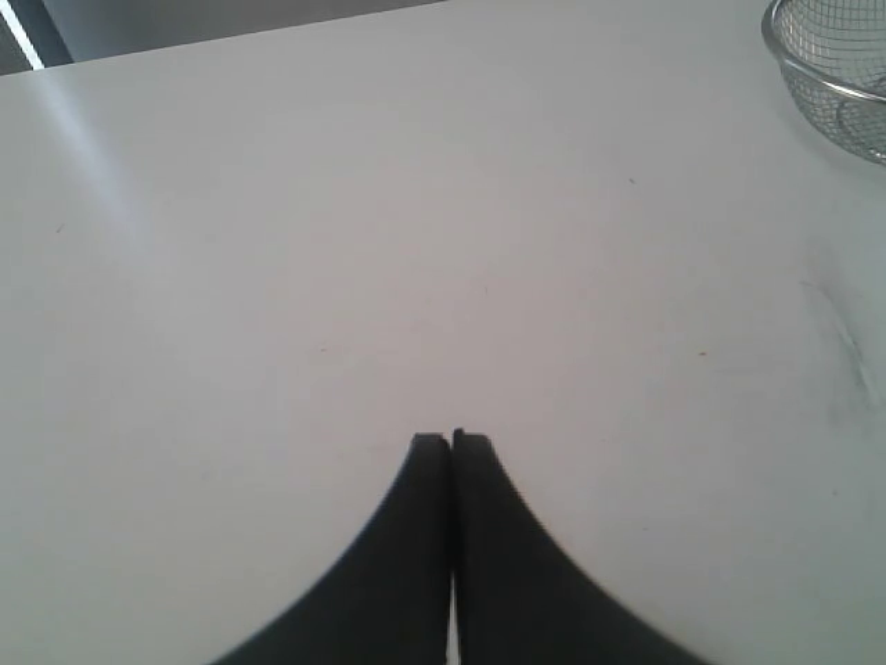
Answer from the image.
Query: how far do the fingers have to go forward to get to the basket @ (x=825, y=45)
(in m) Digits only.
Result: 0.350
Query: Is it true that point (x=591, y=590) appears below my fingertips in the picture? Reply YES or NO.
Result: YES
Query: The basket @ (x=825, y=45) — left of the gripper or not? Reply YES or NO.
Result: NO
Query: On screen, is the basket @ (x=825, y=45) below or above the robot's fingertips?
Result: above
